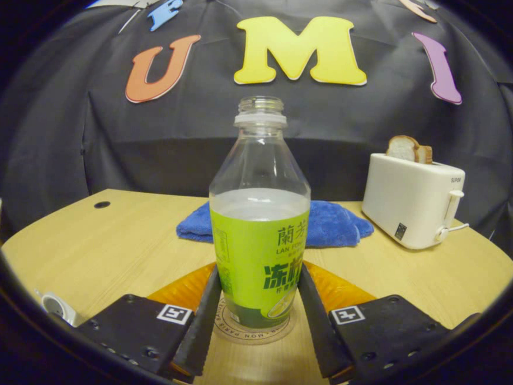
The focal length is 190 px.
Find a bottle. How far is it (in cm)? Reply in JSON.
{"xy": [260, 194], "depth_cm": 9.1}
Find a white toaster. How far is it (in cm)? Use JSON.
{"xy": [412, 194], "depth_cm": 24.1}
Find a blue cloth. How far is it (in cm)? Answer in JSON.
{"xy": [339, 228], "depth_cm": 30.4}
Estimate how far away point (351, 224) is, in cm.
31.6
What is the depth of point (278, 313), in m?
0.11
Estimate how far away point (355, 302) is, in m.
0.07
